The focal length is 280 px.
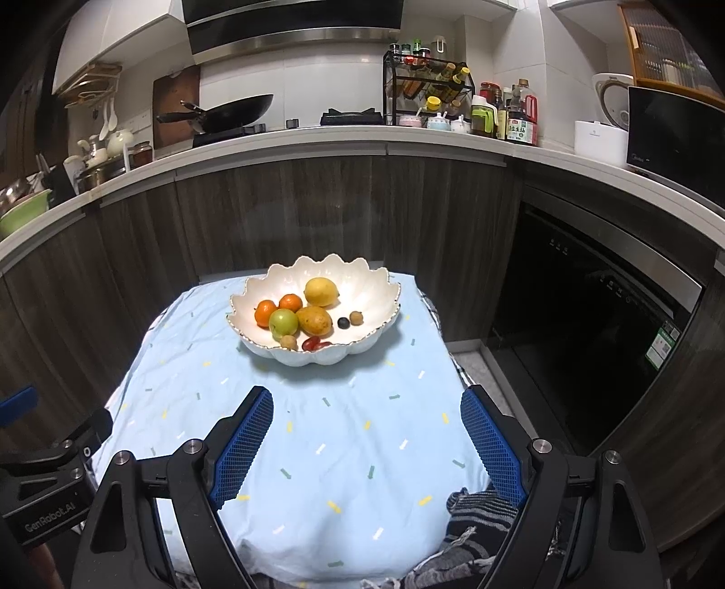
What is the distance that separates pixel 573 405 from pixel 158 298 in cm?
131.5

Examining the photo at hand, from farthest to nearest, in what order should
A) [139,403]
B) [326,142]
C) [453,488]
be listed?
[326,142] > [139,403] > [453,488]

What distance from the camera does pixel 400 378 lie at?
38.1cm

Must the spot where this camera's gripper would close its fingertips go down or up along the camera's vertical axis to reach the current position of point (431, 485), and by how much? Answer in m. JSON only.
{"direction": "down", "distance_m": 0.147}

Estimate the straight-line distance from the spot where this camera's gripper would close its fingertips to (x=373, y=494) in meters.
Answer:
0.189

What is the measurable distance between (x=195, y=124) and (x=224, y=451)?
1075 mm

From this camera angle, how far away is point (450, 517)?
21.6cm

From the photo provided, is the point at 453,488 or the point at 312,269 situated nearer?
the point at 453,488

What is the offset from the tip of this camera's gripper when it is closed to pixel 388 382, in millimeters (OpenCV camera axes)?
(30, 60, 249)

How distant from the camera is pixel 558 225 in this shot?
0.557 meters

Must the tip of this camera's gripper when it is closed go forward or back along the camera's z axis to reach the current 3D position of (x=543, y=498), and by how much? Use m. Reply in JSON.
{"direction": "back", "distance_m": 0.081}

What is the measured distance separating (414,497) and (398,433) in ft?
0.276

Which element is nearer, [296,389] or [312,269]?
[296,389]

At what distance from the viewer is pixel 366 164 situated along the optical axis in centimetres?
65.0

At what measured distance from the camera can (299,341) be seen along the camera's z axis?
44.5 centimetres

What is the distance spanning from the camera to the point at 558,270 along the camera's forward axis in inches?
23.08

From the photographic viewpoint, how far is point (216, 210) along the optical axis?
2.171 ft

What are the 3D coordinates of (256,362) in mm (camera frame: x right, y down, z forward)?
(-172, 78, 411)

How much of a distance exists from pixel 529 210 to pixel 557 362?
1.406ft

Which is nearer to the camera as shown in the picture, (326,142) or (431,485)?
(431,485)

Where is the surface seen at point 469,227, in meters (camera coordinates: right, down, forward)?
(0.310, -0.257, 0.777)

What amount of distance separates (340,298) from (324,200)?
0.316m

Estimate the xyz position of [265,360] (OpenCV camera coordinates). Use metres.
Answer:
(-0.158, 0.076, 0.413)

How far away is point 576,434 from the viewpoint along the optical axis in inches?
20.37

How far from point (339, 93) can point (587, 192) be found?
1.051 m

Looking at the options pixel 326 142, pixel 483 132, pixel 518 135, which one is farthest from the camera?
pixel 483 132

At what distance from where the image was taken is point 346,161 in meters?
0.640
